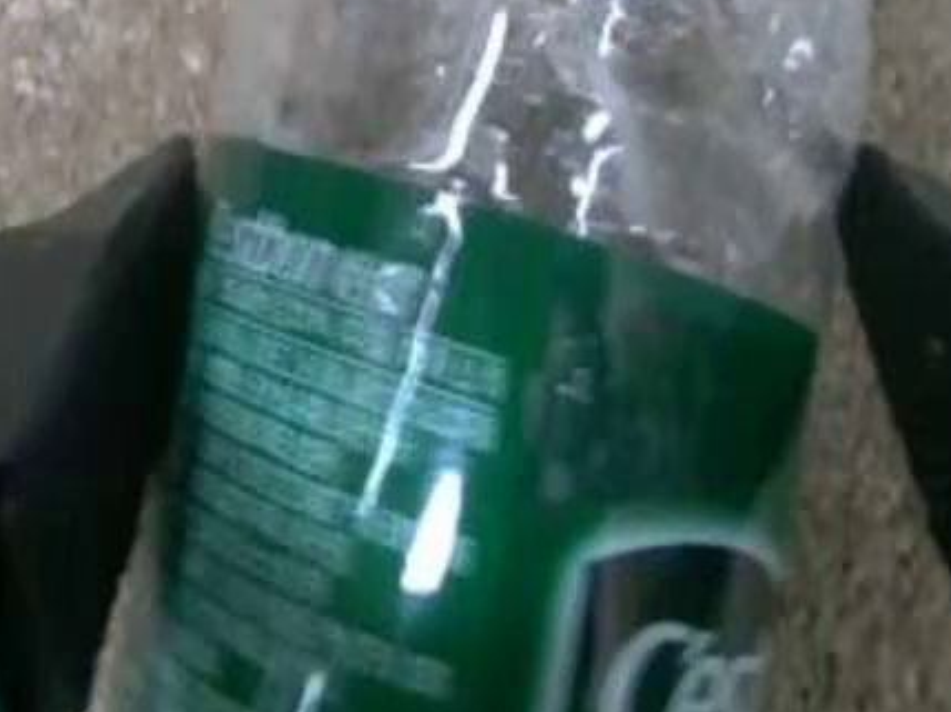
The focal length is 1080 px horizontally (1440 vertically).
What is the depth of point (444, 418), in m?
0.094
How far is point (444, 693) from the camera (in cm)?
9.1
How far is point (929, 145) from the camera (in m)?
0.137
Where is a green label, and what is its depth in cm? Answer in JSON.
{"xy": [479, 504], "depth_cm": 9.2}
